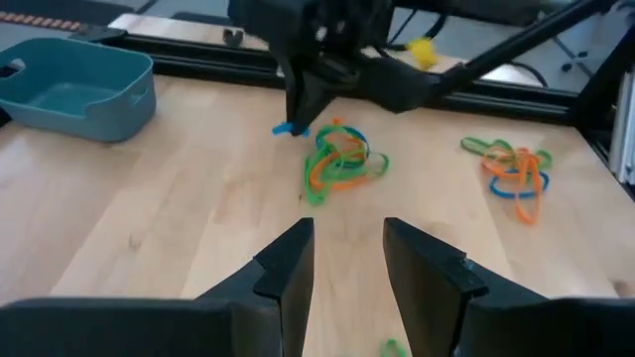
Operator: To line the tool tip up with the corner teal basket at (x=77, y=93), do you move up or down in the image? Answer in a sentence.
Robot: For the fingers to point right at the corner teal basket, the wrist-cam view says move up.
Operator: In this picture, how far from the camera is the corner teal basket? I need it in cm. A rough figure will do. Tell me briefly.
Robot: The corner teal basket sits 40 cm from the camera.
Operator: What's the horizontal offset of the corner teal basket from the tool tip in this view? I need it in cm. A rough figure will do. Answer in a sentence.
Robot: Lining my fingers up with the corner teal basket takes a sideways move of 31 cm left.
